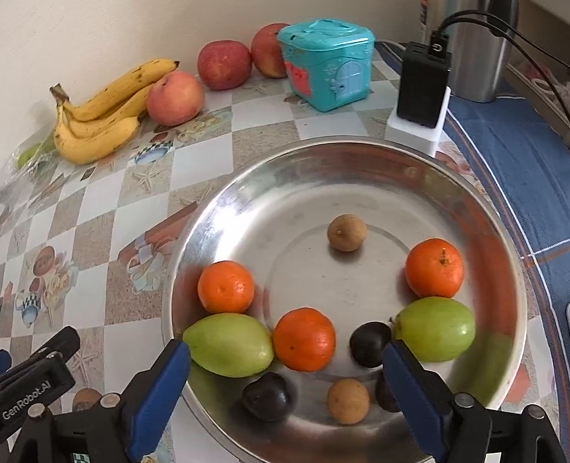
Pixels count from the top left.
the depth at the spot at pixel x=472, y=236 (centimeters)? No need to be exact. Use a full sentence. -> The distance between the lens and the spot at pixel x=472, y=236 is 17 centimeters.
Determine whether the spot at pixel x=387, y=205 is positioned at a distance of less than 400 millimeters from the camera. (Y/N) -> Y
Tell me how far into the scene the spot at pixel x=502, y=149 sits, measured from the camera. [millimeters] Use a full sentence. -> The camera is separated from the spot at pixel x=502, y=149 by 225 millimeters.
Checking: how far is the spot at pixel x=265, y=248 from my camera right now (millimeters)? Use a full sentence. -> The z-distance from the camera to the spot at pixel x=265, y=248 is 206 millimeters.
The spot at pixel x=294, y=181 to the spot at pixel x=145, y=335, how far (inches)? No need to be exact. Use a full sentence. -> The vector from the spot at pixel x=294, y=181 to the spot at pixel x=145, y=335 has a length of 7 inches.
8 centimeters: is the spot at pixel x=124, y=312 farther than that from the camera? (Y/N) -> Y
